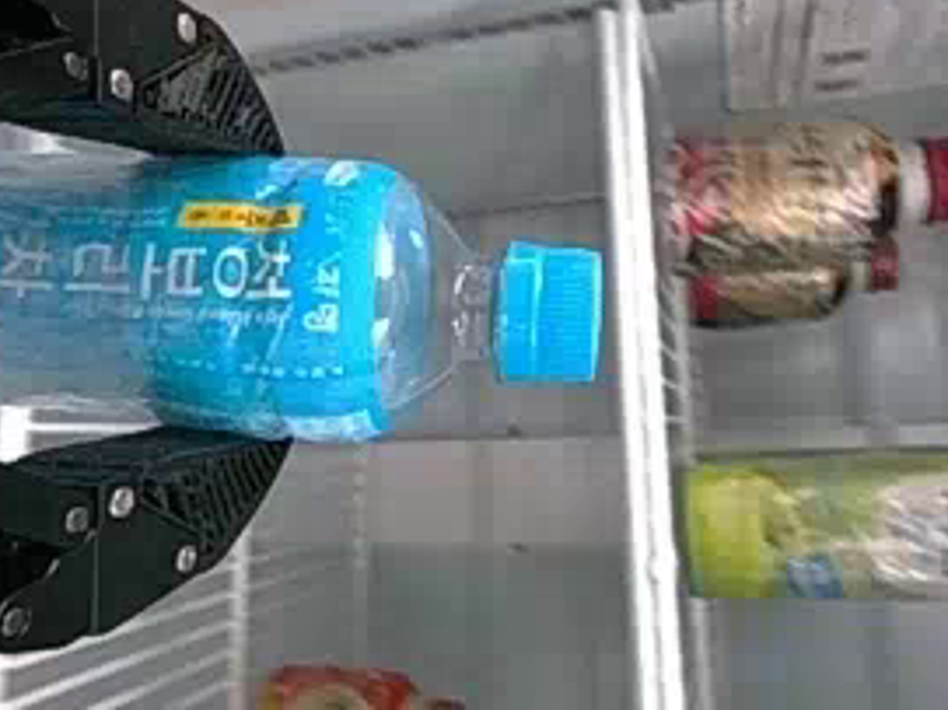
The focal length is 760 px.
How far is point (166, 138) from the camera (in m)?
0.15
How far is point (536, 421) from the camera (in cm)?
62.8
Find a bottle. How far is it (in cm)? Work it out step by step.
Position in the image: (250, 295)
Endpoints: (246, 430), (252, 158)
Span in the image = sqrt((252 - 246)^2 + (430 - 158)^2) = 272 px
Physical span ≈ 6.0 cm
Depth = focal length * physical span / span in the image = 760 * 6.0 / 272 = 16.8 cm
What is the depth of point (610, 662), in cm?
58.2
